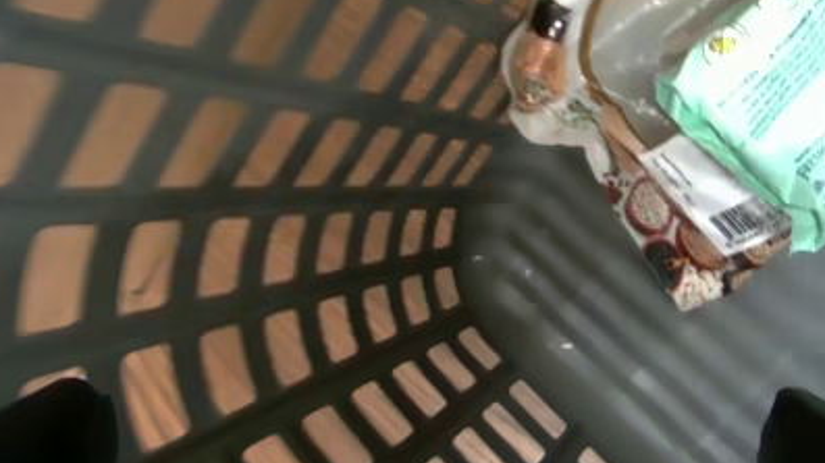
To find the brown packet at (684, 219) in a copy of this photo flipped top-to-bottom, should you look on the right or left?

Right.

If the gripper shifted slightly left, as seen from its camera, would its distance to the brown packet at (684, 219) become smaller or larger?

Larger.

